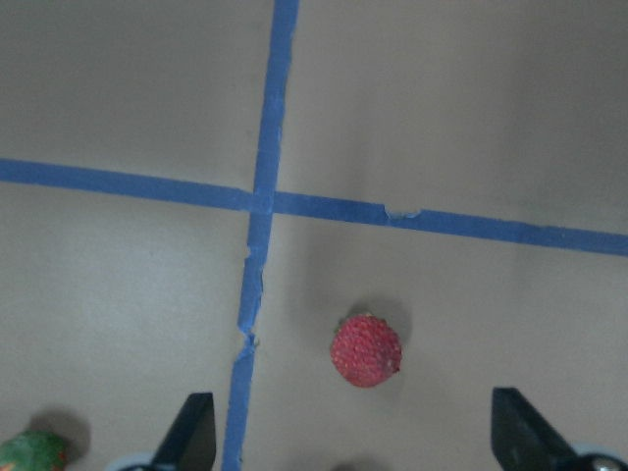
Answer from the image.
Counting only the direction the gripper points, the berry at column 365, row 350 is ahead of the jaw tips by 26 millimetres.
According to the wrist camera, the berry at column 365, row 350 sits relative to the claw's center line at 9 millimetres up.
